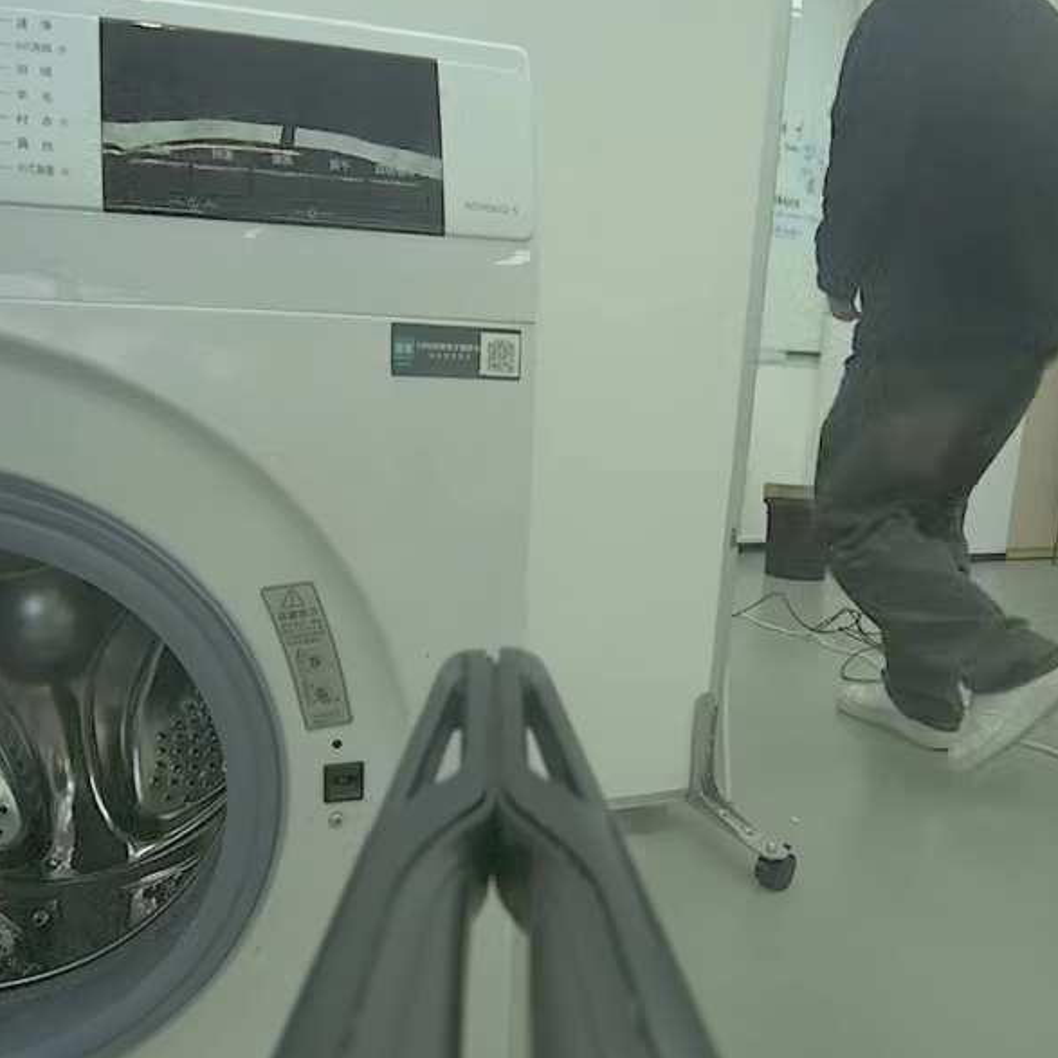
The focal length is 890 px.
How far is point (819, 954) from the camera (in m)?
1.098
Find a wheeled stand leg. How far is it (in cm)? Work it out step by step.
Pixel: (707, 788)
Edge pixels: (692, 728), (771, 890)
Size in the image = √((771 − 692)² + (890 − 728)²) = 180 px
Real size ≈ 24.9 cm
Depth = focal length × real size ÷ size in the image = 890 × 24.9 ÷ 180 = 123.1 cm
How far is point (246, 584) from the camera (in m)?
0.428
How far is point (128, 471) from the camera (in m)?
0.398
